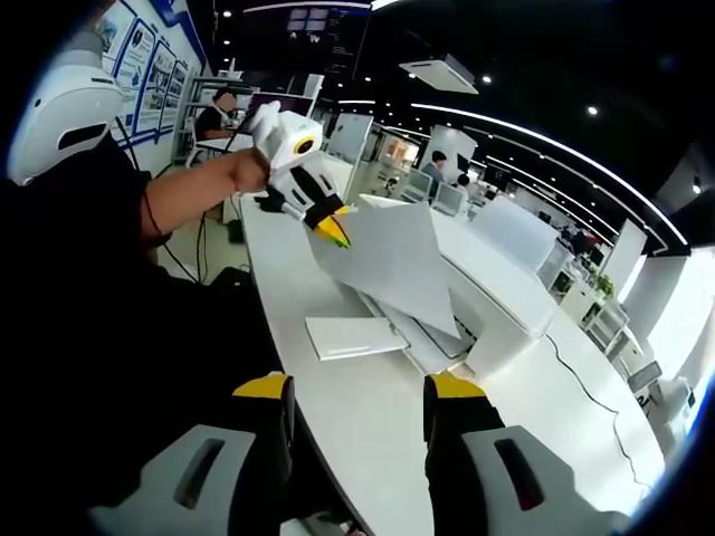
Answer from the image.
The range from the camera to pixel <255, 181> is 0.28 m.
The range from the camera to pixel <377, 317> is 0.34 m.
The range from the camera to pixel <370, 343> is 0.28 m.
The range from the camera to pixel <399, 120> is 4.72 m.
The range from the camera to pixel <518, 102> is 2.34 m.
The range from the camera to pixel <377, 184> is 4.52 m.
